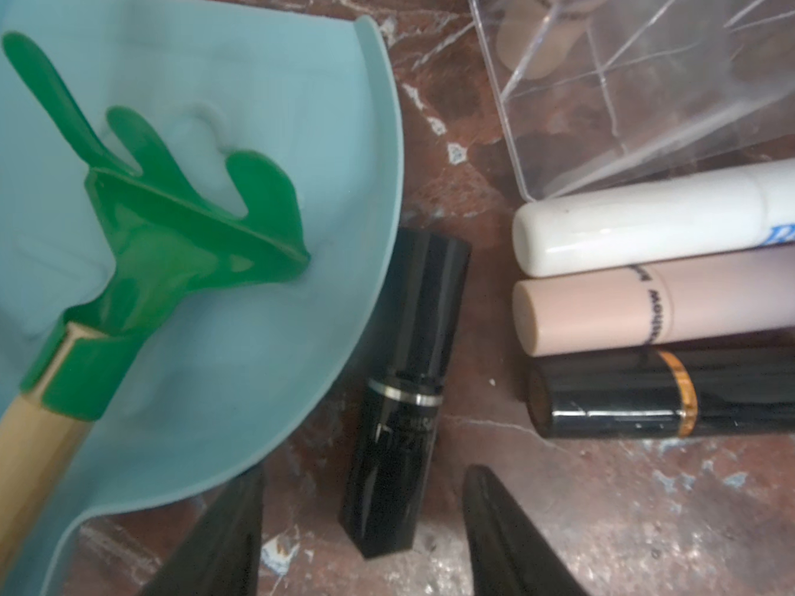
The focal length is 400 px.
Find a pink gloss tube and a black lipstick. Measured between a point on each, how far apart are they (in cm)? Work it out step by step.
Pink gloss tube: pixel (794, 285), depth ~ 9.2 cm
Black lipstick: pixel (412, 327), depth ~ 9.8 cm
Difference across the image ~ 8.8 cm
Depth difference = 9.8 - 9.2 = 0.6 cm
Straight-line distance = sqrt(difference across the image**2 + depth difference**2) = sqrt(8.8**2 + 0.6**2) = 8.8 cm
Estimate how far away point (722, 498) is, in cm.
10.7
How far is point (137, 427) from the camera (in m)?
0.111
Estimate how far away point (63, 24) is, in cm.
12.2
